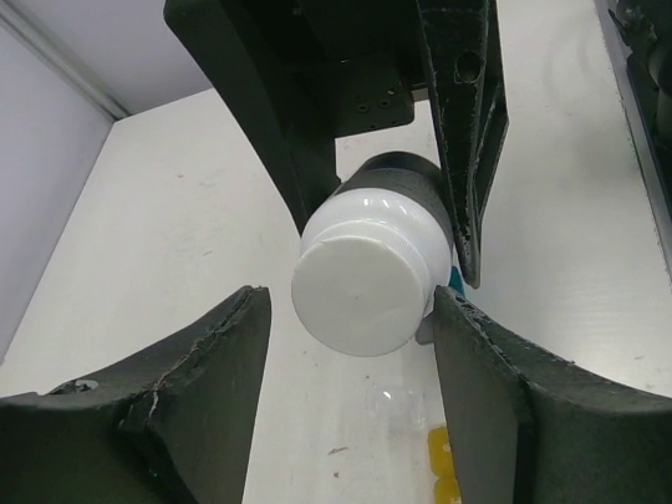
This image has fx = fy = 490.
Find the depth of the spot at (x=121, y=18). -> 67.1 cm
Quick one: depth of the spot at (x=494, y=306)? -> 35.9 cm
Taking the spot at (x=355, y=90) as the closer one, how much farther is the spot at (x=620, y=210)? -> 15.3 cm
Could you work out the distance between the spot at (x=494, y=306) and the spot at (x=364, y=154)? -> 21.6 cm
Report the depth value at the spot at (x=364, y=154). -> 49.8 cm
Does the spot at (x=585, y=137) lie beyond 50 cm of the camera? -> no
